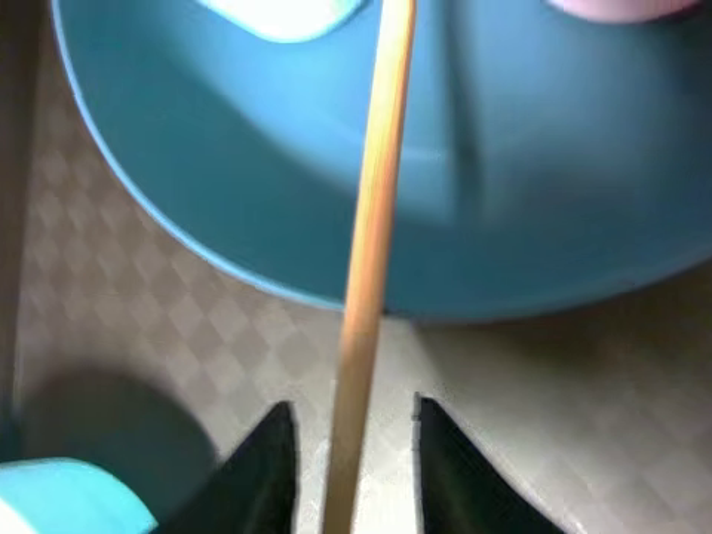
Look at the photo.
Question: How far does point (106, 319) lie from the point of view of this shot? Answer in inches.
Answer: 7

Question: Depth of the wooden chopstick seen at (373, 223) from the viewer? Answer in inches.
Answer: 3

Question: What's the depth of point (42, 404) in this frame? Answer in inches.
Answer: 7

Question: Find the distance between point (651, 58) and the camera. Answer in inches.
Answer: 5

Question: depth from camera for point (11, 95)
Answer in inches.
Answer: 7

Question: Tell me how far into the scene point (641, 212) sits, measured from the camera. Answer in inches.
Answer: 4

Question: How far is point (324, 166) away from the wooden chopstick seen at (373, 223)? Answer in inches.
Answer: 3

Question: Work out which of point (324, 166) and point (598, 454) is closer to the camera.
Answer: point (598, 454)

